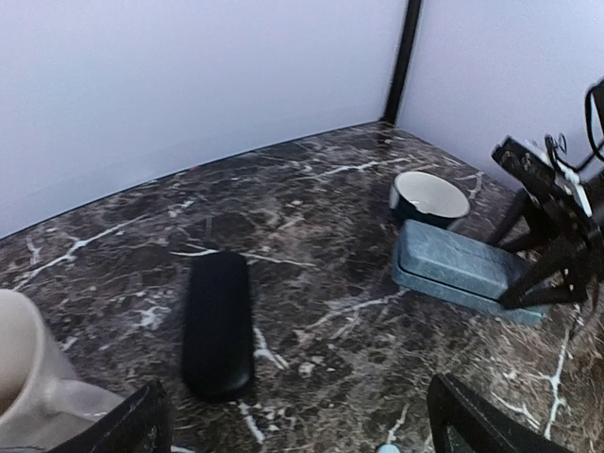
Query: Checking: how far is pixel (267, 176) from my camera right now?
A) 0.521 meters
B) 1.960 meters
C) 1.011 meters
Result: A)
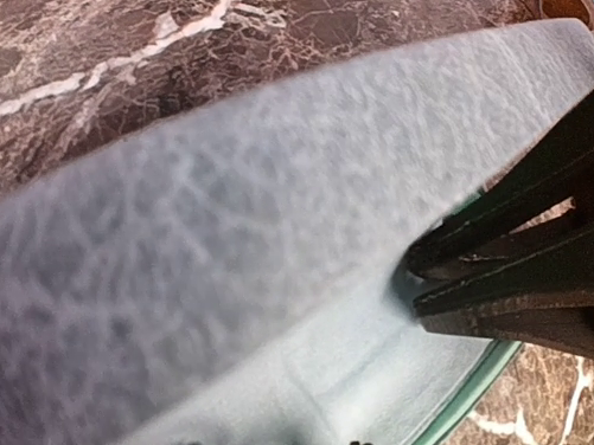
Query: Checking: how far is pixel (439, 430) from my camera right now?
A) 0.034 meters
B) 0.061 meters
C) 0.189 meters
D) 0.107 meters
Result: D)
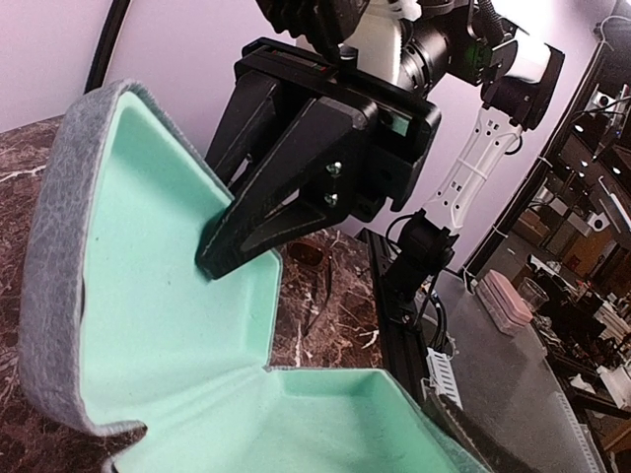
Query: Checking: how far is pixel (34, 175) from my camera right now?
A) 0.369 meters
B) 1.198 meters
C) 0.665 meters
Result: A)
